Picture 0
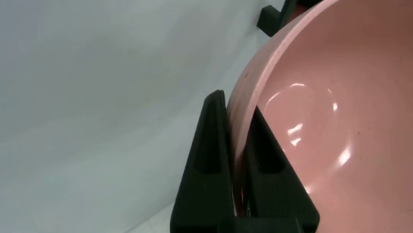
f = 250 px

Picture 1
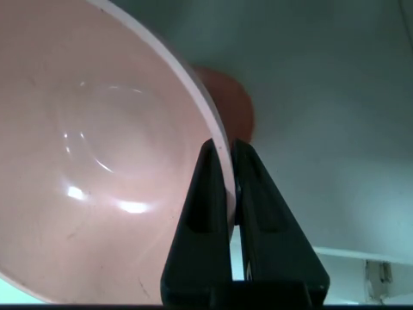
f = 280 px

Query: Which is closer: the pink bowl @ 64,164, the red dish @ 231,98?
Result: The pink bowl
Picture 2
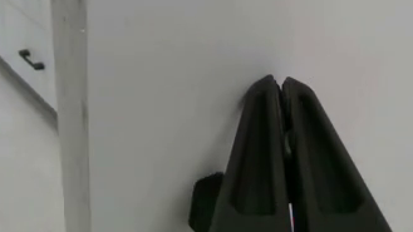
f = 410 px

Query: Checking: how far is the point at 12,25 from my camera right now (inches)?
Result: Approximately 44.7 inches
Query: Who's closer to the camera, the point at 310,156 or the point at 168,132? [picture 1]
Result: The point at 168,132
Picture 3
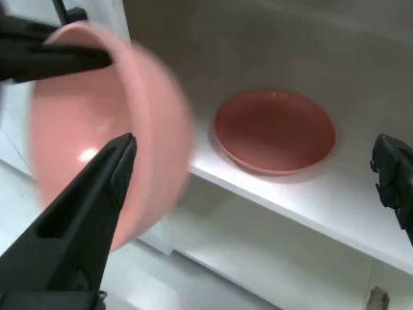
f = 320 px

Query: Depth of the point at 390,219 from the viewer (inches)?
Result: Approximately 13.0 inches
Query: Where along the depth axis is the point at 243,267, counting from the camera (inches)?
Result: Approximately 23.1 inches
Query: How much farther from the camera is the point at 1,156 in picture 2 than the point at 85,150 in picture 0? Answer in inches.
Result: 36.9 inches
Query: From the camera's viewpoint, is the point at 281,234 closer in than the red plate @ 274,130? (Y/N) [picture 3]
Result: N
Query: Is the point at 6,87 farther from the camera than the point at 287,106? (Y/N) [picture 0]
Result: N
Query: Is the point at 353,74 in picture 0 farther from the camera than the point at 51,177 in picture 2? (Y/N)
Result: N
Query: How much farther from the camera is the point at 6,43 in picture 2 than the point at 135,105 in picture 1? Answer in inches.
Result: 41.3 inches
